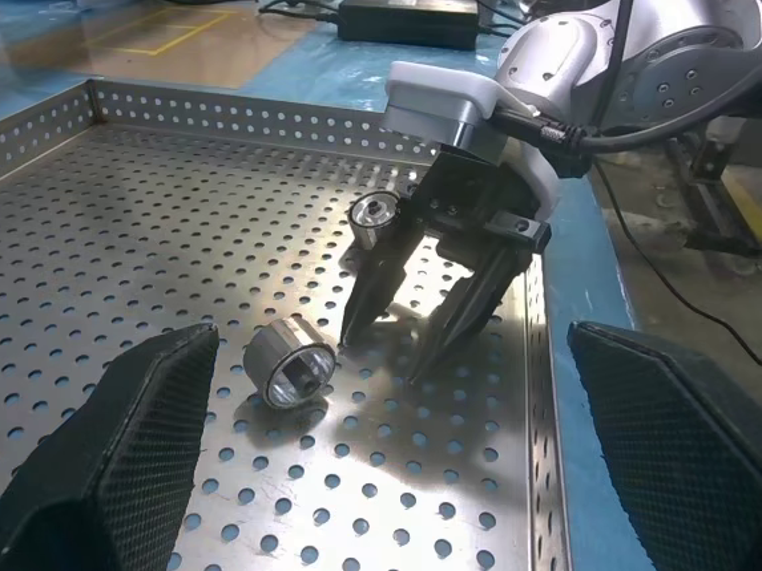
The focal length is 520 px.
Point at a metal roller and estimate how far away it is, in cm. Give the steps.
Pixel: (287, 359)
Edge pixels: (256, 332), (316, 392)
Size in pixels = √((316 − 256)² + (392 − 332)²) = 85 px
Physical size ≈ 3.6 cm
Distance = focal length × physical size ÷ size in pixels = 520 × 3.6 ÷ 85 = 22.0 cm
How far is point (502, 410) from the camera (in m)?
0.225
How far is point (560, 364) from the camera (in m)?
0.242
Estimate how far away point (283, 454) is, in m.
0.206
